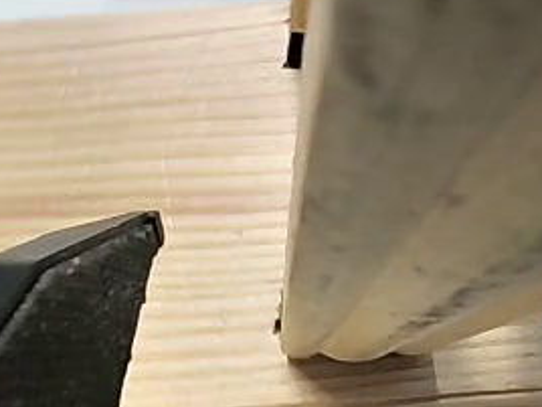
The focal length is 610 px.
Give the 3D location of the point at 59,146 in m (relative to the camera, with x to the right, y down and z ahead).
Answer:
(-0.058, -0.016, 0.178)

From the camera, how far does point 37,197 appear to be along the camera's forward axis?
0.525 feet

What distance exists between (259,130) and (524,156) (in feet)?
0.392

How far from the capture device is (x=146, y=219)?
0.329 ft

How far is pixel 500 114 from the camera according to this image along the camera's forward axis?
0.175 ft

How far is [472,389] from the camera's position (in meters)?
0.130

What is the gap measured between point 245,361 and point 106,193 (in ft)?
0.191

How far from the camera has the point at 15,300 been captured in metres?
0.070

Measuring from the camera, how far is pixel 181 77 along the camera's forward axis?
0.611 feet

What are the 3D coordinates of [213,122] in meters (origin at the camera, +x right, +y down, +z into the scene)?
(-0.016, -0.023, 0.176)

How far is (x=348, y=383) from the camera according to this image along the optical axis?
134mm

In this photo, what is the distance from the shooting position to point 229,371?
139 mm

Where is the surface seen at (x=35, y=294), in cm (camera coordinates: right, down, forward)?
(-2.5, 1.0, 7.1)

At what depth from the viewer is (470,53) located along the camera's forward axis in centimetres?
4.9
